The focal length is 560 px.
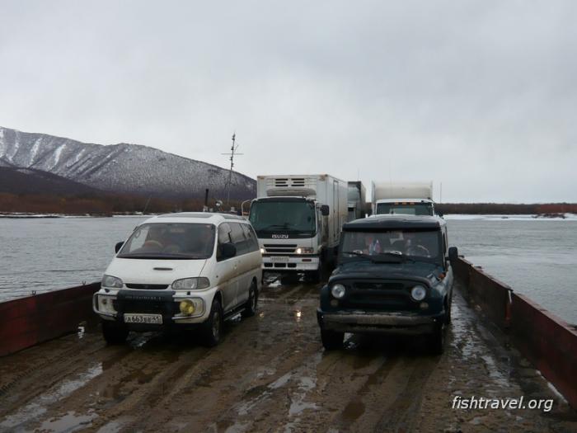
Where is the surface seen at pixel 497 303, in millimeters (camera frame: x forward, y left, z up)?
(10547, -3909, -1635)

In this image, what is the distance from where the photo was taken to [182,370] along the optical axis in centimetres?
737

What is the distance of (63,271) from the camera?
1040 inches

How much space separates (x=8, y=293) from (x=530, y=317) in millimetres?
17143

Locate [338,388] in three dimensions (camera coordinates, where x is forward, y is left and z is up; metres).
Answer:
(6.63, -0.59, -2.02)

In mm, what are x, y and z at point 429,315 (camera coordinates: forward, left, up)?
(7680, -1926, -1347)

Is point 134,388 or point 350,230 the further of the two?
point 350,230

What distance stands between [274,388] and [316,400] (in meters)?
0.65

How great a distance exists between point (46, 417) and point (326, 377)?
3.24 metres

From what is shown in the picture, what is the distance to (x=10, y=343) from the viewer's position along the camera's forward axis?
804cm

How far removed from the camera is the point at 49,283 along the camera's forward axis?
22.0m

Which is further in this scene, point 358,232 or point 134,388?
point 358,232

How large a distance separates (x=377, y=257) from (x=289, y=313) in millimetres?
3831

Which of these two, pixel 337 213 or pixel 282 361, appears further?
pixel 337 213

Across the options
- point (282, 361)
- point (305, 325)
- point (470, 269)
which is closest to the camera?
point (282, 361)

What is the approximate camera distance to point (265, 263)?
1634cm

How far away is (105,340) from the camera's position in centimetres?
880

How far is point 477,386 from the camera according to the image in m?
6.70

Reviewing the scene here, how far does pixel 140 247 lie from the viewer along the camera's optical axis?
9.16m

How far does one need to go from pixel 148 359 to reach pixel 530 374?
5123 millimetres

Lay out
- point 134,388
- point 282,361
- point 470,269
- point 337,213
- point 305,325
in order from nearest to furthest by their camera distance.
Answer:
point 134,388
point 282,361
point 305,325
point 470,269
point 337,213

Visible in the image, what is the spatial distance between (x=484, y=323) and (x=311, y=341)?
12.3 feet

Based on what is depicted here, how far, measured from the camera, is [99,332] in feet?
31.9
